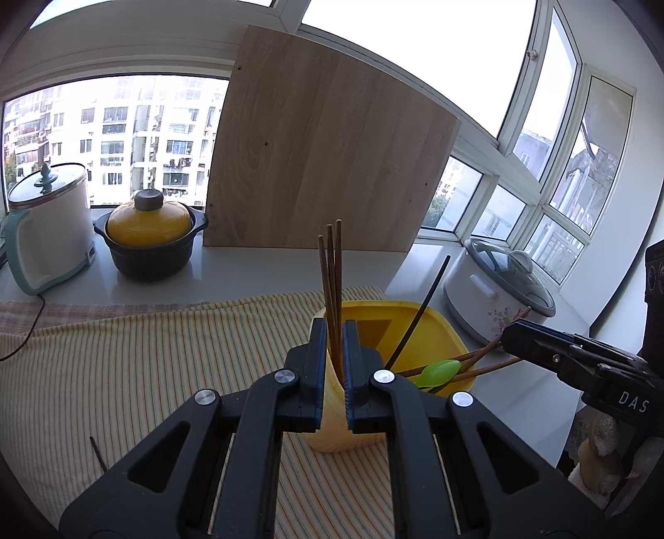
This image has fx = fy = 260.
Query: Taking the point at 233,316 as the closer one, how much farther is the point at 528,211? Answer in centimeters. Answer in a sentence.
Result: Depth difference is 91 cm.
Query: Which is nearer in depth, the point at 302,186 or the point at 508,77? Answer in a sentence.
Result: The point at 302,186 is the nearer one.
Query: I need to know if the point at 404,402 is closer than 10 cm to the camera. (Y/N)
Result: Y.
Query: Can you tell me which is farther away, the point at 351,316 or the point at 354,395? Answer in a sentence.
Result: That's the point at 351,316.
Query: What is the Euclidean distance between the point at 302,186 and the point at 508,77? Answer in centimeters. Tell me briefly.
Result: Estimated: 95 cm.
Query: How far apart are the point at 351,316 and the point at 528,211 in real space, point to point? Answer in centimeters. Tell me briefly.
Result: Around 162 cm.
